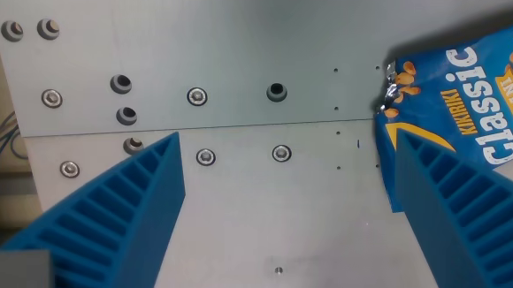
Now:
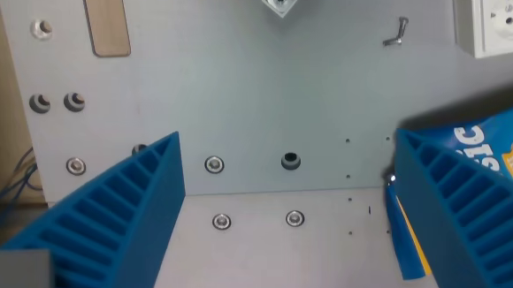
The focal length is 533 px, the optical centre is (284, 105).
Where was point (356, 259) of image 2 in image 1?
[344, 195]
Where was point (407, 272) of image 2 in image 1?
[396, 204]
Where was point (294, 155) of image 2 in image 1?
[280, 87]
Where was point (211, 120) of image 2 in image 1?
[194, 49]
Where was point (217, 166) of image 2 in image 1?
[200, 98]
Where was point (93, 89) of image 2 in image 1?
[68, 16]
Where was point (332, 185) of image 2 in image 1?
[320, 118]
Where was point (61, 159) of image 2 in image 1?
[37, 92]
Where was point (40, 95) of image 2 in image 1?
[13, 23]
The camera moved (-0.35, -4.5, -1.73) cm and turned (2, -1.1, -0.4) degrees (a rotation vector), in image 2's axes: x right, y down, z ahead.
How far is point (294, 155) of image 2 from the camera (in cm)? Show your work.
Match in image 1: (280, 87)
Lens distortion: small
Corrected for the turn = (280, 87) rotated by (-2, 1.1, 0.4) degrees = (290, 106)
Shift in y = 106 - 155 = -49 px
Pixels from centre = 106 - 105 = 1 px
Depth = (focal length × move down - pixels from centre × move ahead) / shift = (533 × (-4.5) - 1 × (-1.73)) / (-49) = (-2398.5 - (-1.73)) / (-49) = -2396.77 / (-49) = 48.9 cm
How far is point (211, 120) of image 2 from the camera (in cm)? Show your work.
Match in image 1: (194, 49)
Lens distortion: small
Corrected for the turn = (194, 49) rotated by (-2, 1.1, 0.4) degrees = (205, 67)
Shift in y = 67 - 120 = -53 px
Pixels from centre = 67 - 105 = -38 px
Depth = (focal length × move down - pixels from centre × move ahead) / shift = (533 × (-4.5) - (-38) × (-1.73)) / (-53) = (-2398.5 - 65.74) / (-53) = -2464.24 / (-53) = 46.5 cm
